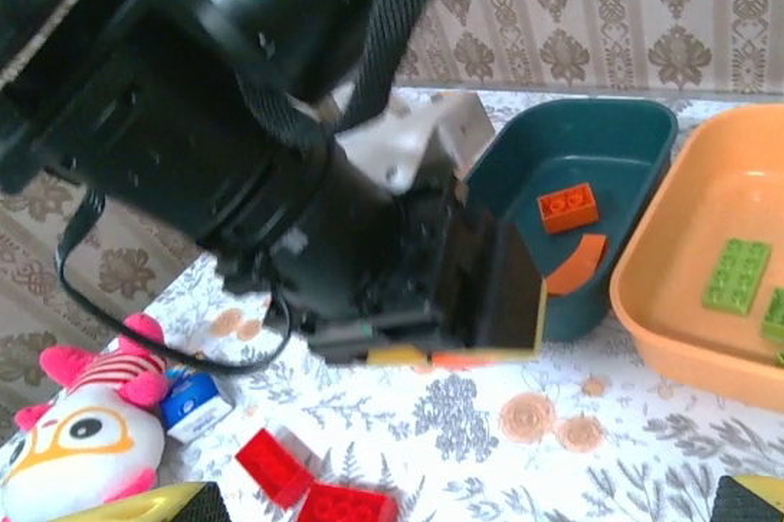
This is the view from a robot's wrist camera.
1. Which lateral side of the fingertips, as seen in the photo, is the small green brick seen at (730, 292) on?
right
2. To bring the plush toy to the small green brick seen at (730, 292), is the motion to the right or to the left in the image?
right
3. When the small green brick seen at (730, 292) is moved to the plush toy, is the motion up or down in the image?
down
